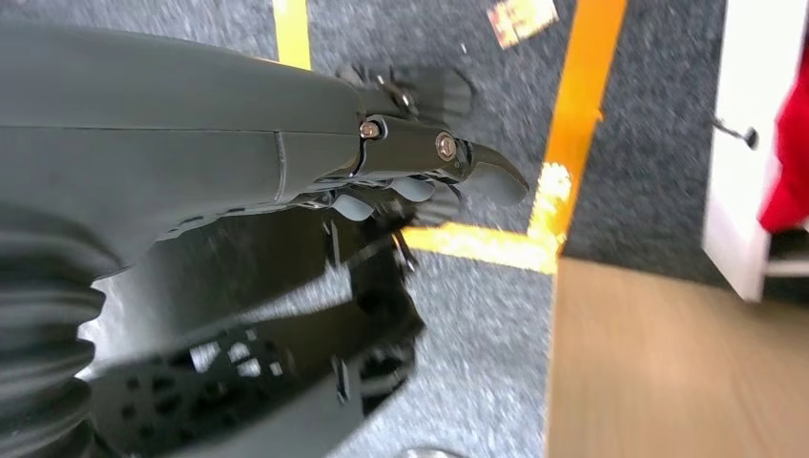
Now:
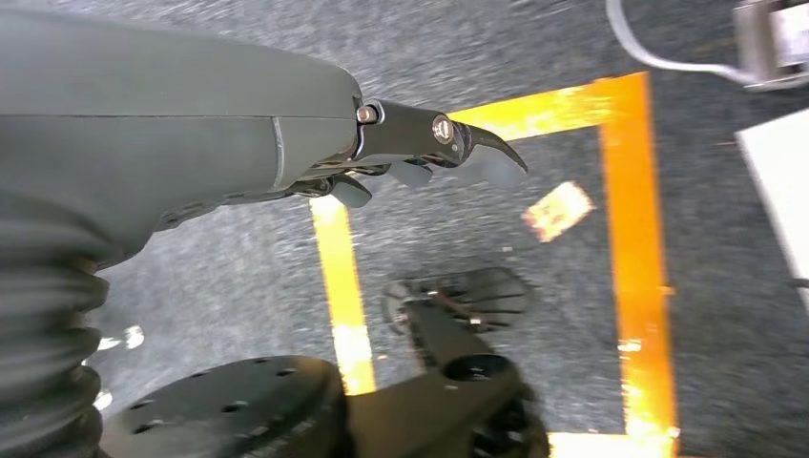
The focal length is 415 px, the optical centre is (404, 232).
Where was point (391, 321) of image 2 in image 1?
hidden
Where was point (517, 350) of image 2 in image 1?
hidden
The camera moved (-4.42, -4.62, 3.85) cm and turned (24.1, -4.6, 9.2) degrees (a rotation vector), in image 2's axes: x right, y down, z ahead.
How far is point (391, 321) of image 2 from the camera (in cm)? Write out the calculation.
Match in image 1: hidden, so can't triangulate
Depth by eye ≈ 79.0 cm
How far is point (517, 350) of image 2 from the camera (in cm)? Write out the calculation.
Match in image 1: hidden, so can't triangulate
Depth by eye ≈ 70.5 cm
